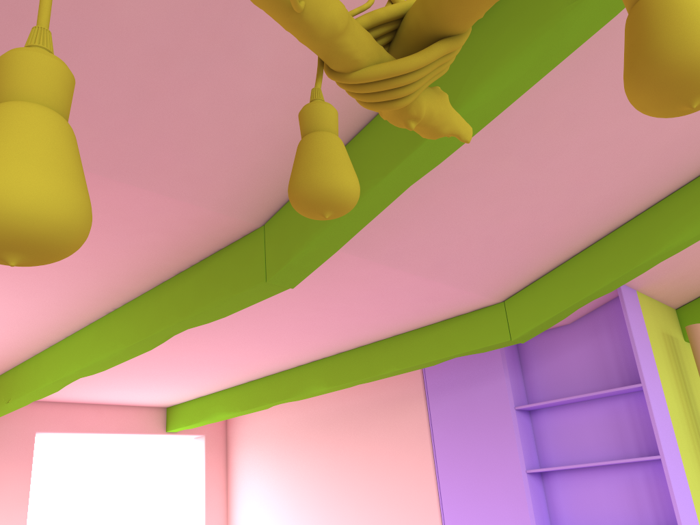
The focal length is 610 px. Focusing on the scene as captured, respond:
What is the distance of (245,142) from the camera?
2.25 meters

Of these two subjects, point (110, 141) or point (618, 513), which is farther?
point (618, 513)

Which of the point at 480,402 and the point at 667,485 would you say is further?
the point at 480,402

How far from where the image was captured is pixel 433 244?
3.22 metres

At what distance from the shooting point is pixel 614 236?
3.63m

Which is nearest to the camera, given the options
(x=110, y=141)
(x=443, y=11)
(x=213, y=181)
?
(x=443, y=11)

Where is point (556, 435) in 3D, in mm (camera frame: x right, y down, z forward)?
(1598, 1285, 4684)

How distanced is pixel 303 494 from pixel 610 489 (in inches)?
120

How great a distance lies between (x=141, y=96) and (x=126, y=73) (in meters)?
0.10

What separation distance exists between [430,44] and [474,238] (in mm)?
2389

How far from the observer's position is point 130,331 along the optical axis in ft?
11.0

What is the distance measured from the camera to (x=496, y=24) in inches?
78.2

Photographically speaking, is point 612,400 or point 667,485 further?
point 612,400

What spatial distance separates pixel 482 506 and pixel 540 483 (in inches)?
18.9

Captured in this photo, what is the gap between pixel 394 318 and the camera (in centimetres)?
424

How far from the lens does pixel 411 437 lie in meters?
5.36

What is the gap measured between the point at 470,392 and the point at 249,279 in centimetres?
291

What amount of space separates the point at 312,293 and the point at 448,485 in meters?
2.36

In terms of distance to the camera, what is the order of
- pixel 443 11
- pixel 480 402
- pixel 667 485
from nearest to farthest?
pixel 443 11 < pixel 667 485 < pixel 480 402

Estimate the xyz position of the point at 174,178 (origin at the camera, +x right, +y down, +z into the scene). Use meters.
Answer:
(-0.67, -0.34, 2.30)

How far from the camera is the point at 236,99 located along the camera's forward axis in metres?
2.07

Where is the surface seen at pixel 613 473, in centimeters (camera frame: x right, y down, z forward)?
(189, 146, 434)

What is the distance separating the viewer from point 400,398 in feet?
18.2
